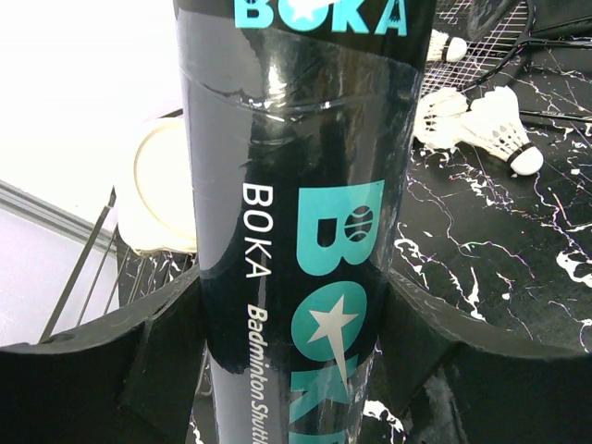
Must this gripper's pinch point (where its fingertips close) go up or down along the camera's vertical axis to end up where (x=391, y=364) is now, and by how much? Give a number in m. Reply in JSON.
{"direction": "down", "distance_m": 0.026}

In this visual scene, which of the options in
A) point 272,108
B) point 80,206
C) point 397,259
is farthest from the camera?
point 80,206

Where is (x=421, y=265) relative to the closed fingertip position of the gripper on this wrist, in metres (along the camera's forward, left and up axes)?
(0.220, -0.129, -0.021)

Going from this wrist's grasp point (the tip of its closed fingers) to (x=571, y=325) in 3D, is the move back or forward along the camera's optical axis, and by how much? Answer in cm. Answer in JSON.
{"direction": "forward", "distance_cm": 13.4}

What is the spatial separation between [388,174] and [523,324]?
286mm

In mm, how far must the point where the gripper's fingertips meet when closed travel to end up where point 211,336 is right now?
44

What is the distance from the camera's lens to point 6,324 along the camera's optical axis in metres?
0.458

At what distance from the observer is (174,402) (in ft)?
0.321

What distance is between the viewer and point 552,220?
32.4cm

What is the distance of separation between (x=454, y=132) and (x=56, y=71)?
1.749 feet

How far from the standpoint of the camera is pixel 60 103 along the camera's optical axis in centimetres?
53.1

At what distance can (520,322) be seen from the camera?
30.2 cm

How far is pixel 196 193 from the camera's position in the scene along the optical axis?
9.7 centimetres

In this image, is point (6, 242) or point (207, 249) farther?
point (6, 242)

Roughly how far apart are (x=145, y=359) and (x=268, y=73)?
0.066 metres

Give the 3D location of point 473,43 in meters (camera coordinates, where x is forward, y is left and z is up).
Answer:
(0.439, -0.216, 0.225)

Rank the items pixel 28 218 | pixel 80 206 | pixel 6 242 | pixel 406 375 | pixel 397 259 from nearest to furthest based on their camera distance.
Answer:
pixel 406 375 → pixel 397 259 → pixel 6 242 → pixel 28 218 → pixel 80 206

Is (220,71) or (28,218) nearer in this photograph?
(220,71)

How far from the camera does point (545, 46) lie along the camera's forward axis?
1.340ft

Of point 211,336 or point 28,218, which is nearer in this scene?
point 211,336

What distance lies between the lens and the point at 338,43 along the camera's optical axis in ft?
0.228

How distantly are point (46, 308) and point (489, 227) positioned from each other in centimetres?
58.9

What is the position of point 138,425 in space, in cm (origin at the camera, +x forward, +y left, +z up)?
(7.7, 3.4, -4.3)

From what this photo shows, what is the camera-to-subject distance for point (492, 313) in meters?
0.316

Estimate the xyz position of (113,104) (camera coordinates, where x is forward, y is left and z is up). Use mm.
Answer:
(562, 289, 191)

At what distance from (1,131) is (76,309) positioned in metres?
0.286
